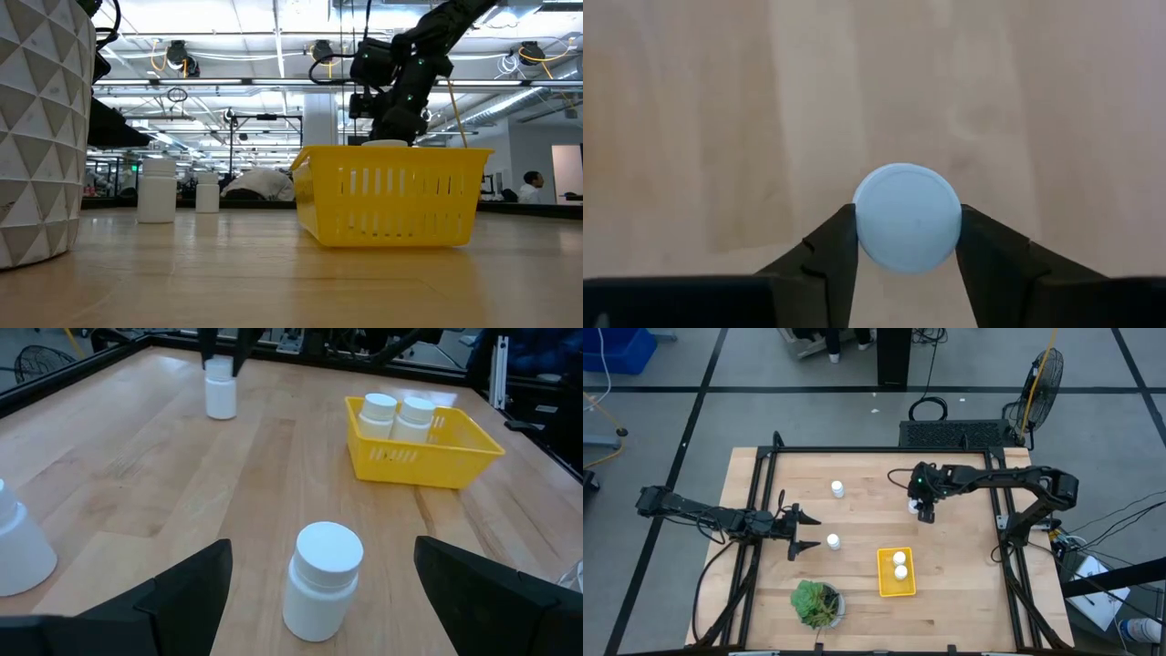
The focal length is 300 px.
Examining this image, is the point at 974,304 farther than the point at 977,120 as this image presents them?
No

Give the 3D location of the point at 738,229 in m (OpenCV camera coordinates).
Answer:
(-0.077, 0.036, 0.164)

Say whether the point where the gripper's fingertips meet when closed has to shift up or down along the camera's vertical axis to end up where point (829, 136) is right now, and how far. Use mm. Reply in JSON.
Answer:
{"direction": "up", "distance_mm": 35}

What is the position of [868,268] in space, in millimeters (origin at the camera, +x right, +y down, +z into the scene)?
(-4, 57, 165)

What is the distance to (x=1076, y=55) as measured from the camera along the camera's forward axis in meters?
0.18

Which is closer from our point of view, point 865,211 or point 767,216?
point 865,211

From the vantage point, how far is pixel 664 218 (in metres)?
0.16

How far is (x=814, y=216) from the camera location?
0.17 meters

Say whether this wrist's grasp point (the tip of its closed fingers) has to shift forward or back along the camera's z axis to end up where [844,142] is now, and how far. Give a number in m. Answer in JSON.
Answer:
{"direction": "forward", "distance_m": 0.061}

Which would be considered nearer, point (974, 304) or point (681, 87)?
point (974, 304)

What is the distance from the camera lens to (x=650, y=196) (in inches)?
6.47

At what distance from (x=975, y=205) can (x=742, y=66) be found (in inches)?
6.21

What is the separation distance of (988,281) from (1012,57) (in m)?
0.15

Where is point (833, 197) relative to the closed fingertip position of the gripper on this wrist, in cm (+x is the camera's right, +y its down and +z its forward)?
(-3.5, -0.1, 5.8)

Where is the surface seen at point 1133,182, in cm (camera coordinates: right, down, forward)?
(15.3, 1.0, 17.4)

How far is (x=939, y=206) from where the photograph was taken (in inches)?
3.96

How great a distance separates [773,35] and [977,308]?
0.17m

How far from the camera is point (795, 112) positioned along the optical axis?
17.1cm

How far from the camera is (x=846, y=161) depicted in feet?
0.56

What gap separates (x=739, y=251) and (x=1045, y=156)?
18.4 centimetres

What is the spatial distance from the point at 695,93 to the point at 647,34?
46 millimetres

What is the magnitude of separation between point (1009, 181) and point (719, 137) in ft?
0.55

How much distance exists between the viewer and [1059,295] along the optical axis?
5.1cm

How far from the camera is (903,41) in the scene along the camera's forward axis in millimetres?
177

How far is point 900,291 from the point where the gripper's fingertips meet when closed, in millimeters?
75
